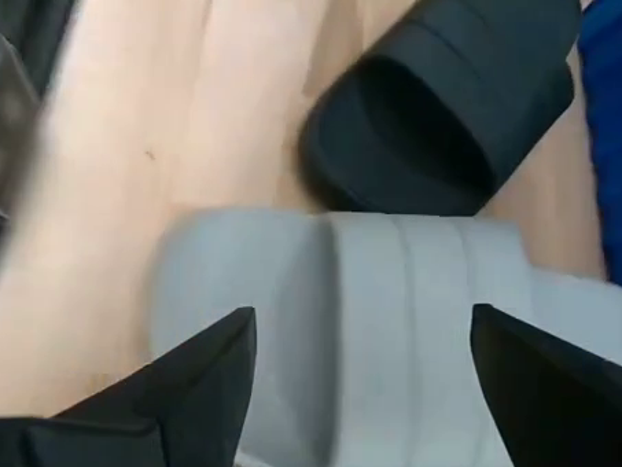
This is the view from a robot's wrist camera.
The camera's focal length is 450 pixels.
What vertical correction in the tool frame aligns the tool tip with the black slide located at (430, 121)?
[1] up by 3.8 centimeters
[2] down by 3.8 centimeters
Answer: 1
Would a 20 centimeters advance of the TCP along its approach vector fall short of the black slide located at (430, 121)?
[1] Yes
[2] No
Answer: 2
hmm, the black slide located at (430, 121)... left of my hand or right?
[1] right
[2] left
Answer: 1
